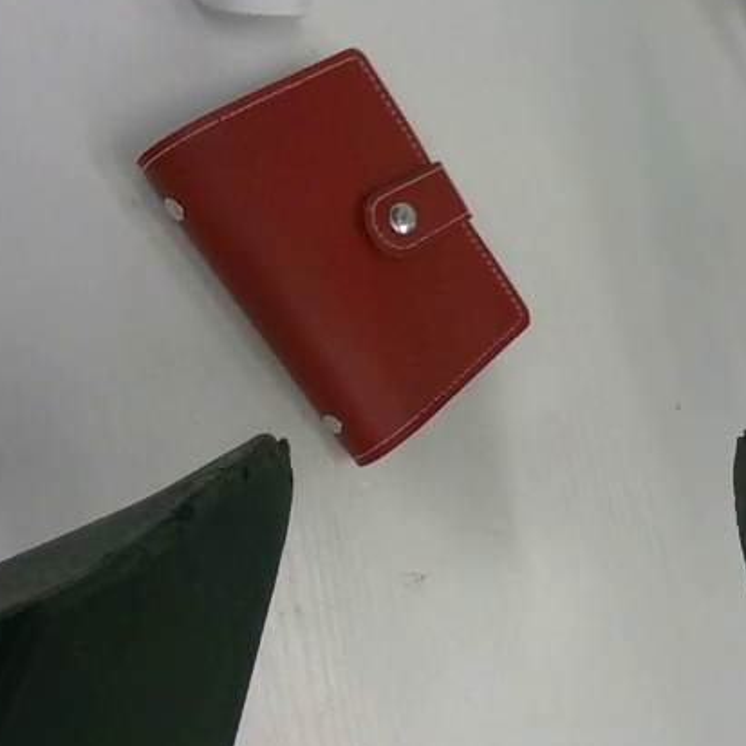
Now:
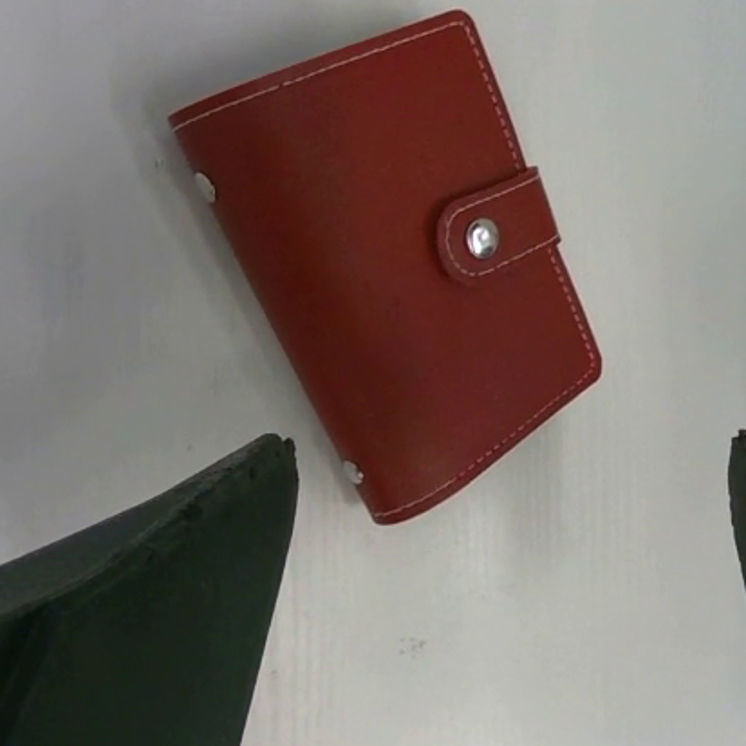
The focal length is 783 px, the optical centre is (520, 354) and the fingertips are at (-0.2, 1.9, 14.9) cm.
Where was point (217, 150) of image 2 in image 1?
[178, 178]
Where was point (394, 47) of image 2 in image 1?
[304, 82]
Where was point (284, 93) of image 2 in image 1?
[222, 126]
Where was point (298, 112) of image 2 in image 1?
[236, 140]
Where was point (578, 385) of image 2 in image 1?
[512, 332]
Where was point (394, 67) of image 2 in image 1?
[306, 97]
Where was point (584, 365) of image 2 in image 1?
[513, 315]
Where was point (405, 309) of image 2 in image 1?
[350, 282]
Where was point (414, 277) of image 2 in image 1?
[352, 257]
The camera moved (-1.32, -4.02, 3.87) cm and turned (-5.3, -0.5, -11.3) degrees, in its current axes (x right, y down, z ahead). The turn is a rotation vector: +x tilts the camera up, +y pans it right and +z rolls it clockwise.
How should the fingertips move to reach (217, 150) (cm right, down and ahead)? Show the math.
Match in image 1: (178, 178)
Lens distortion: small
With the camera's turn undone = (178, 178) rotated by (5.3, 0.5, 11.3) degrees = (225, 36)
Disparity in y = 36 - 150 = -114 px
Pixels from centre = 36 - 354 = -318 px
Depth = (focal length * move down - pixels from centre * move ahead) / disparity = (783 * (-4.02) - (-318) * 3.87) / (-114) = (-3147.66 - (-1230.66)) / (-114) = -1917 / (-114) = 16.8 cm
Right of the camera = (x - centre x) * depth / focal length = (217 - 520) * 16.8 / 783 = -6.5 cm
Down from the camera = (y - centre y) * depth / focal length = (150 - 354) * 16.8 / 783 = -4.4 cm
Offset = (right, down, depth) - fingertips = (-6.5, -4.4, 16.8) - (-0.2, 1.9, 14.9) = (-6.3, -6.3, 1.9) cm
Between the fingers? no
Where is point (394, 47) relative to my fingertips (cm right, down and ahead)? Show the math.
Match in image 1: (304, 82)
Lens distortion: small
With the camera's turn undone = (304, 82) rotated by (5.3, 0.5, 11.3) degrees = (370, -40)
Disparity in y = -40 - 47 = -87 px
Pixels from centre = -40 - 354 = -394 px
Depth = (focal length * move down - pixels from centre * move ahead) / disparity = (783 * (-4.02) - (-394) * 3.87) / (-87) = (-3147.66 - (-1524.78)) / (-87) = -1622.88 / (-87) = 18.7 cm
Right of the camera = (x - centre x) * depth / focal length = (394 - 520) * 18.7 / 783 = -3.0 cm
Down from the camera = (y - centre y) * depth / focal length = (47 - 354) * 18.7 / 783 = -7.3 cm
Offset = (right, down, depth) - fingertips = (-3.0, -7.3, 18.7) - (-0.2, 1.9, 14.9) = (-2.8, -9.2, 3.8) cm
Between the fingers? no
